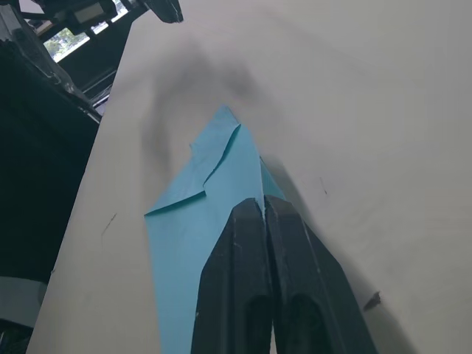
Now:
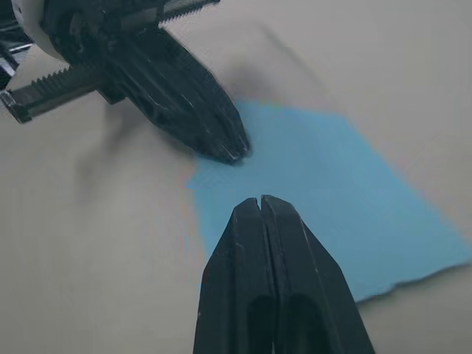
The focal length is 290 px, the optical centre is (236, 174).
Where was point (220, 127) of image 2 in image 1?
moved
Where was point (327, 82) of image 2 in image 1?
[348, 54]
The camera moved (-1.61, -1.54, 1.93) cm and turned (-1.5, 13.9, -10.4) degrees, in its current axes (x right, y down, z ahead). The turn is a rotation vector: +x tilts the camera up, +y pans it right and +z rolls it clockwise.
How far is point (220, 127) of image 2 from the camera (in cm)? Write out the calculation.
Same point in image 1: it moved, so can't triangulate
Estimated depth ≈ 13.1 cm
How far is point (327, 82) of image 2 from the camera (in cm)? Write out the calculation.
Same point in image 1: (348, 54)
Lens distortion: small
Corrected for the turn = (348, 54) rotated by (1.5, -13.9, 10.4) degrees = (293, 68)
Shift in x = 293 - 327 = -34 px
Pixels from centre = 293 - 236 = 57 px
Depth = (focal length * move right - pixels from centre * move ahead) / shift = (290 * (-1.61) - 57 * 1.93) / (-34) = (-466.9 - 110.01) / (-34) = -576.91 / (-34) = 17.0 cm
